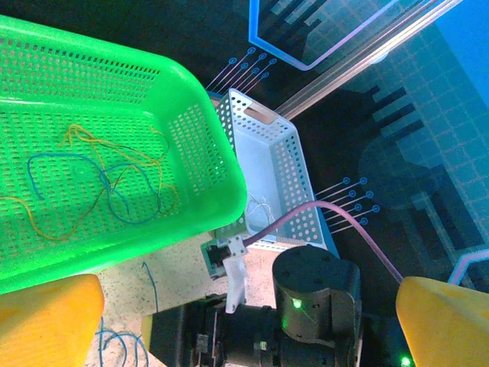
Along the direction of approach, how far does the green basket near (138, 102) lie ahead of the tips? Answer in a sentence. The forward distance from the fingertips along the tool axis to the green basket near (138, 102) is 16.1 inches.
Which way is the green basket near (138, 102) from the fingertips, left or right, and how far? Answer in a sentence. The left/right displacement of the green basket near (138, 102) relative to the tool tip is 7.0 inches left.
